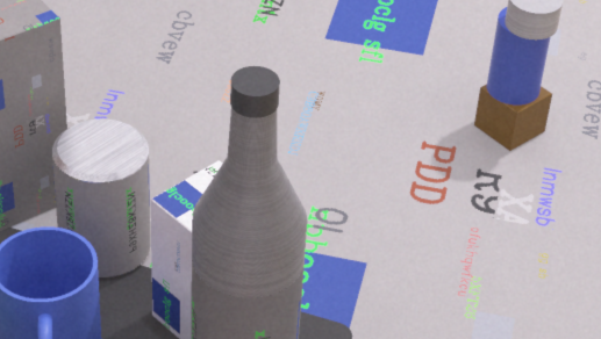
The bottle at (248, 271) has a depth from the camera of 0.99 m.
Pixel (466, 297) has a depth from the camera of 1.23 m.
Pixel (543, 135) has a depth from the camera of 1.39 m.
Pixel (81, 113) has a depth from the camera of 1.38 m.
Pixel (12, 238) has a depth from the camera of 1.12 m.
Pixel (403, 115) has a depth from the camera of 1.40 m.
